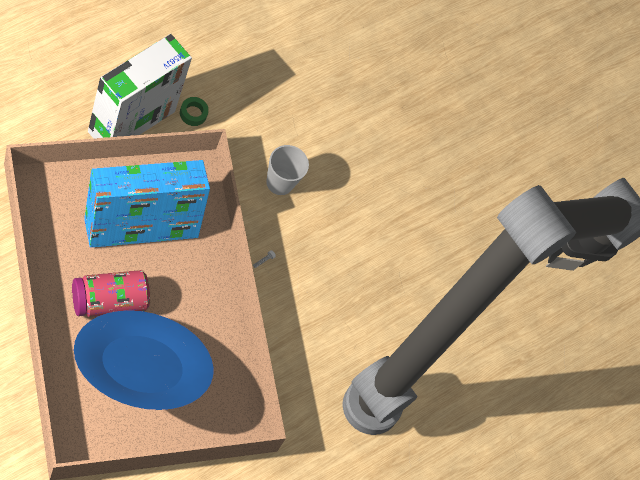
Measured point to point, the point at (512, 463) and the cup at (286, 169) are 0.69 m apart.
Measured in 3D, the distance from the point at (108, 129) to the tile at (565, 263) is 0.85 m.
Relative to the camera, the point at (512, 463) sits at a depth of 3.22 m.
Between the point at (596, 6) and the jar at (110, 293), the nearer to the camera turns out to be the jar at (110, 293).
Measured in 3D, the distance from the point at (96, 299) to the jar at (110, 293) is 0.03 m.
